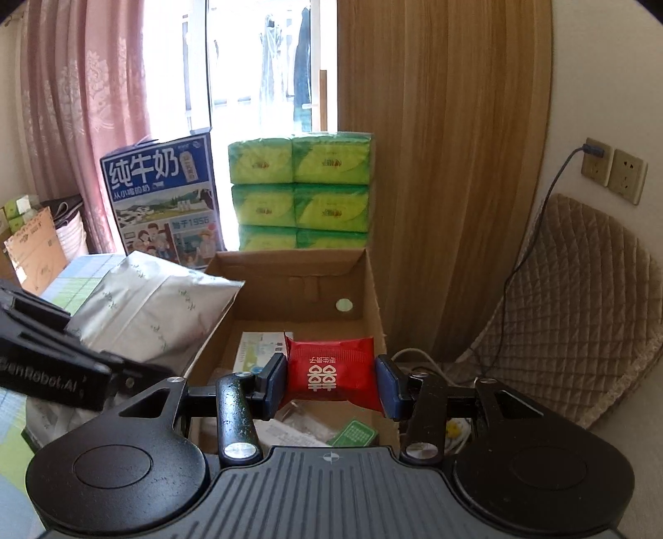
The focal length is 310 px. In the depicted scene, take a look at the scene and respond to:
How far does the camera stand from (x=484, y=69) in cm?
46.6

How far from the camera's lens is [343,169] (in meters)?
0.493

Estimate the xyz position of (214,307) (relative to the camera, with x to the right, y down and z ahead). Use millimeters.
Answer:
(-73, 13, 185)

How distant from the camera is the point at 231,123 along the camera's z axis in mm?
1476

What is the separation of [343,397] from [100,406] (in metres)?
0.101

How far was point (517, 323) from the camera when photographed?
2.094ft

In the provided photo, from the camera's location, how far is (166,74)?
3.731ft

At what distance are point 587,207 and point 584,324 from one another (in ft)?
0.740

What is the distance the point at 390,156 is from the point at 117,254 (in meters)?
0.723

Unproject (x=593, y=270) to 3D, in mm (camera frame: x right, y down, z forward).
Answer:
(481, -30, 414)

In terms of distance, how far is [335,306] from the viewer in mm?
464

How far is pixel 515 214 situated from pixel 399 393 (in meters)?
0.755

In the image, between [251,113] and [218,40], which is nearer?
[218,40]

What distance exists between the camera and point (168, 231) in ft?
1.804

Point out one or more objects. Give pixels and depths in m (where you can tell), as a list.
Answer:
- red packet (332, 369): 0.132 m
- cardboard box (369, 290)

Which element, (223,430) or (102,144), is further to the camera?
(102,144)

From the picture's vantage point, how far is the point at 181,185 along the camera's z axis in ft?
1.660

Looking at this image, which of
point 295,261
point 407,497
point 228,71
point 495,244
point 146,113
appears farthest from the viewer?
point 228,71
